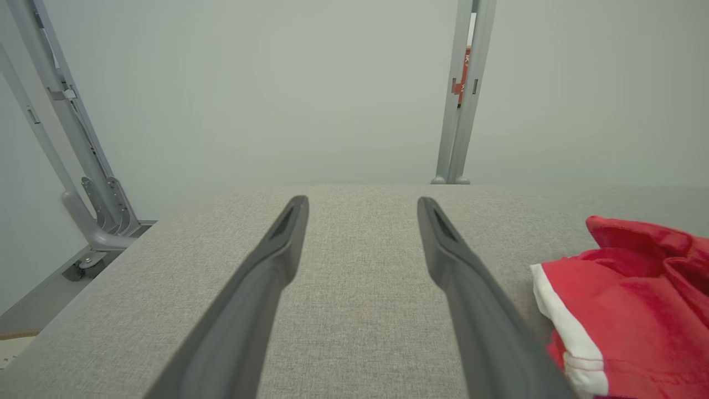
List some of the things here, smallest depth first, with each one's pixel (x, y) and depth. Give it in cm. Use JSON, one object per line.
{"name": "gray metal frame", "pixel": [463, 17], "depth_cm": 58.1}
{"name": "gray metal frame", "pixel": [465, 114], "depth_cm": 68.2}
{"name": "gray metal frame", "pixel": [98, 239], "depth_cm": 76.9}
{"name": "gray metal frame", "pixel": [113, 208], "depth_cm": 86.3}

